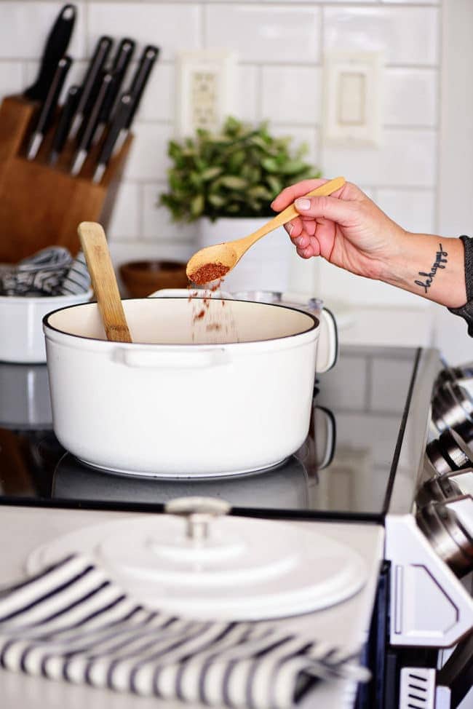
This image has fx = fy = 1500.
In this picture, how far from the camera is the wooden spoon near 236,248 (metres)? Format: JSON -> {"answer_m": 1.42}
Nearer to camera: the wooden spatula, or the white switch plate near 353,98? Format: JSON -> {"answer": "wooden spatula"}
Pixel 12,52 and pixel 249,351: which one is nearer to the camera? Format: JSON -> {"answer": "pixel 249,351"}
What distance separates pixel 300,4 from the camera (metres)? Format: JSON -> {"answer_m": 2.12}
